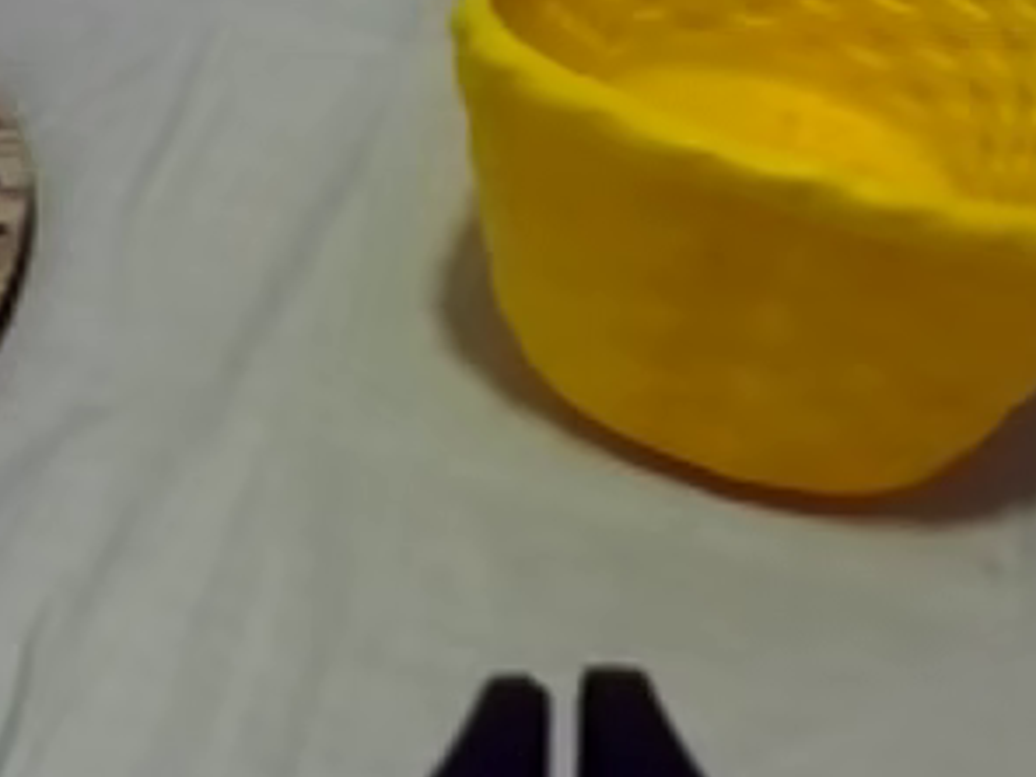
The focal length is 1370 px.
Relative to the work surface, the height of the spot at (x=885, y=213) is 106 millimetres.
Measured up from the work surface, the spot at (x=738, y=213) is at 95 millimetres.
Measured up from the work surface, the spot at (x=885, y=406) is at 47 millimetres.
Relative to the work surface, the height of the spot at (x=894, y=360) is 64 millimetres.
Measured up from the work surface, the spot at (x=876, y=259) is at 93 millimetres.
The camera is 260 millimetres above the work surface.
